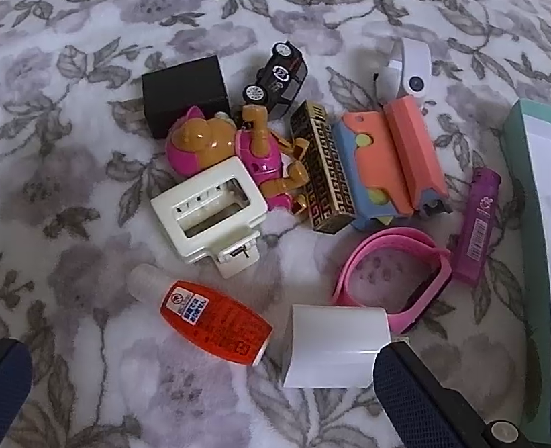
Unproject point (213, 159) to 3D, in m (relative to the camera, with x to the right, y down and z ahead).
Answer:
(-0.031, -0.033, 0.207)

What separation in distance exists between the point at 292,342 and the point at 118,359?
9.0 cm

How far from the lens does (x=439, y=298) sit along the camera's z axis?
213 mm

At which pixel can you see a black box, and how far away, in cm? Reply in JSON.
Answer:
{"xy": [184, 95], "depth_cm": 22.9}

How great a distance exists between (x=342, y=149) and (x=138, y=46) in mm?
178

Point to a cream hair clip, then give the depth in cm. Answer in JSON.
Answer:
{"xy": [211, 209], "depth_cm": 20.5}

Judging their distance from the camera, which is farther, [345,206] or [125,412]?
[345,206]

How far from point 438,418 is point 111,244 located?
188 mm

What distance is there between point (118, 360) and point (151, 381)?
0.020 m

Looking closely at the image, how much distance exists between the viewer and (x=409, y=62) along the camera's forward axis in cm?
23.2

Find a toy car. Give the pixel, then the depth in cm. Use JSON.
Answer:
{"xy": [278, 79], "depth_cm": 23.8}

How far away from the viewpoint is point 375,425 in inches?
7.17

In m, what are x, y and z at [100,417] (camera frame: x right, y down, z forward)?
(-0.082, 0.096, 0.173)

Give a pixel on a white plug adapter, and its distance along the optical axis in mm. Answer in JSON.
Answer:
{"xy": [335, 346], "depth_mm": 160}

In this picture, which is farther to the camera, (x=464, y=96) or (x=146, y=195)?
(x=464, y=96)

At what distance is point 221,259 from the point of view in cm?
20.1

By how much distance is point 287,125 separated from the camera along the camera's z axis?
0.844ft

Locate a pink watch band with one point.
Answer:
[390, 276]

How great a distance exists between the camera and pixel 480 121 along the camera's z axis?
27.3 centimetres

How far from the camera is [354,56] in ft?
0.955

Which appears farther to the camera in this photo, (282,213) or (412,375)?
(282,213)

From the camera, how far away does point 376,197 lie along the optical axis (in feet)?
0.722

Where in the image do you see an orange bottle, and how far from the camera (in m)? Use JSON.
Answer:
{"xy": [216, 321], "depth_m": 0.182}
